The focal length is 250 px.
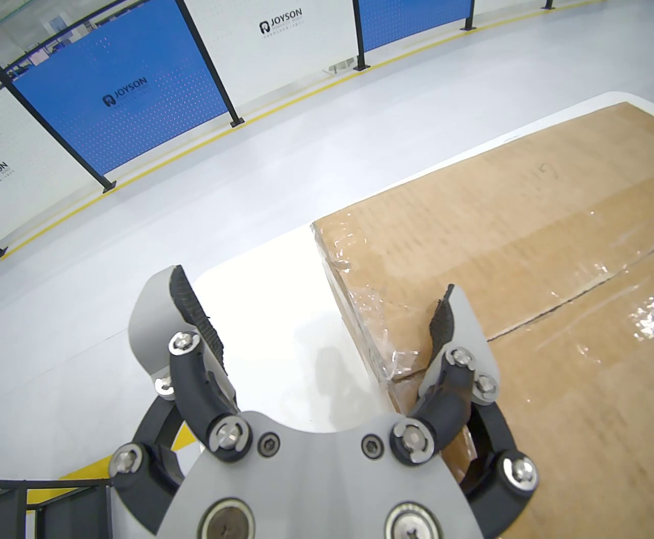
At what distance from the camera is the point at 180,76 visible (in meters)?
1.955

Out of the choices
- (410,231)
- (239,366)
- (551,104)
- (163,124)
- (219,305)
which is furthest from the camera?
(163,124)

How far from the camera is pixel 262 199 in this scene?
62.13 inches

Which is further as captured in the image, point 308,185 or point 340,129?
point 340,129

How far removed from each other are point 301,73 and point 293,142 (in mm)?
998

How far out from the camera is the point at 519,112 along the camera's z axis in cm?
154.6

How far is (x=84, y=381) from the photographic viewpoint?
1.109m

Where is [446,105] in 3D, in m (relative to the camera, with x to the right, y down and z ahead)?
(0.976, -1.272, 1.761)

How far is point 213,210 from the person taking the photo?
1632mm

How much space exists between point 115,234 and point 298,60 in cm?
222.5

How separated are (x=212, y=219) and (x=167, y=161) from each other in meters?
1.251

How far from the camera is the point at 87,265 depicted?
161.7 centimetres

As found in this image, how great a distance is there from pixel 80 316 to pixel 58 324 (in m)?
0.172

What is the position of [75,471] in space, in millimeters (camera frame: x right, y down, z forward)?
(-1000, 815, 887)

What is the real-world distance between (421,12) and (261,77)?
177.9 centimetres

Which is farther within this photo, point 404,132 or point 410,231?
point 404,132

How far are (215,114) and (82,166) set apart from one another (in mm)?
1296

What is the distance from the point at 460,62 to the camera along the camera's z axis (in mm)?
2123

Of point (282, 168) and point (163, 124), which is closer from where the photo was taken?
point (282, 168)

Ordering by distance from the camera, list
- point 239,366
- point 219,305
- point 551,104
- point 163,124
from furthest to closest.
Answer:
point 163,124
point 551,104
point 219,305
point 239,366

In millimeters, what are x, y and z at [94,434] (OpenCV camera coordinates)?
(-952, 681, 961)

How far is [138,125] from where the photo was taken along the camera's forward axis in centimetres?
205.8

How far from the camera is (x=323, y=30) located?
212.2 centimetres
